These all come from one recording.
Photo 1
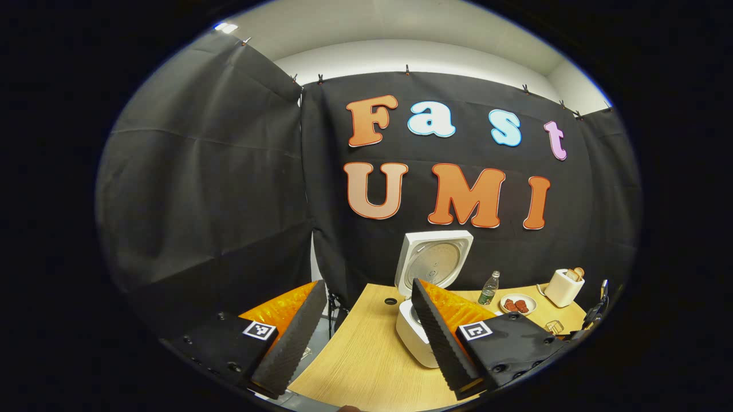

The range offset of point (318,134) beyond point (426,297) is 32.6 in.
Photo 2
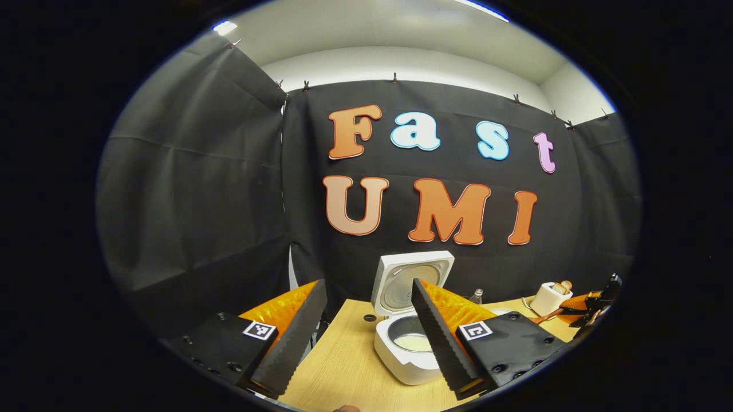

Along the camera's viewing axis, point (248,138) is 24.5 in out.
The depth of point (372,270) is 33.8 in.
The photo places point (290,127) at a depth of 35.1 in.
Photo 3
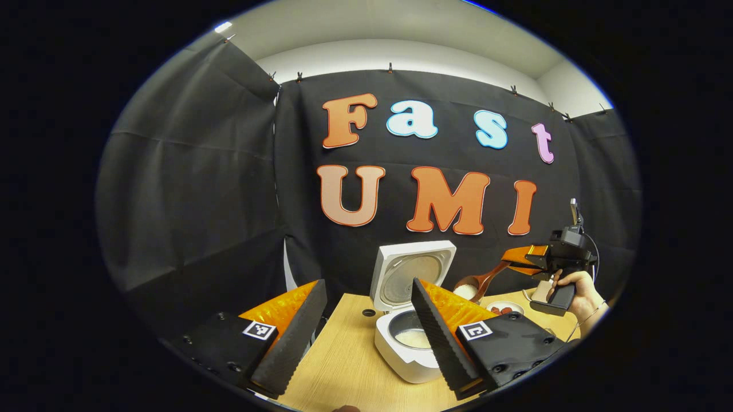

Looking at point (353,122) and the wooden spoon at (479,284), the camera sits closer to the wooden spoon at (479,284).
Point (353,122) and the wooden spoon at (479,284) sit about 33.7 in from each other.
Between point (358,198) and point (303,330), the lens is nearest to point (303,330).
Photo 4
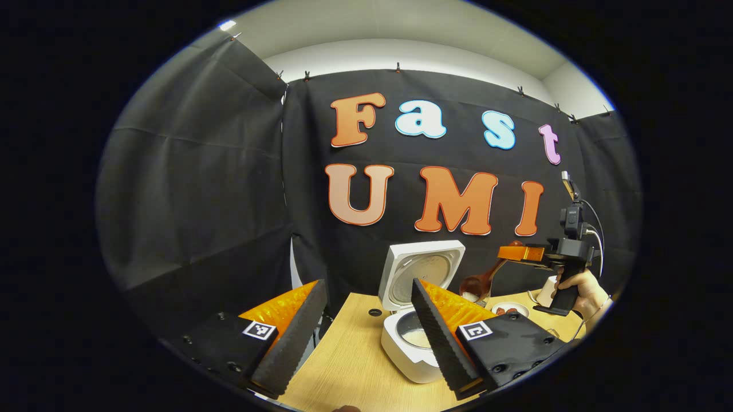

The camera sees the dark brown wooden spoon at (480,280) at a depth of 12.9 in.
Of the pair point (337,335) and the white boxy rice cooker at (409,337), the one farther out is point (337,335).
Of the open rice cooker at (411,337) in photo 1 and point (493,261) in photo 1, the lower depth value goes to the open rice cooker at (411,337) in photo 1.
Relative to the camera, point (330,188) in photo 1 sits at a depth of 38.5 in.
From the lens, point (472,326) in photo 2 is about 2.4 in away.
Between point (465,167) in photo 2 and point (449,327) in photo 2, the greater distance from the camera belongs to point (465,167) in photo 2.
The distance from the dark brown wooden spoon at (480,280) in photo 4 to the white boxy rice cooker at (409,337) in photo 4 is 12.1 in.
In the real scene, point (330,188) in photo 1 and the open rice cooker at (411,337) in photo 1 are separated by 34.1 in, point to point.
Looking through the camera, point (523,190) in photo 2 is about 25.9 in away.
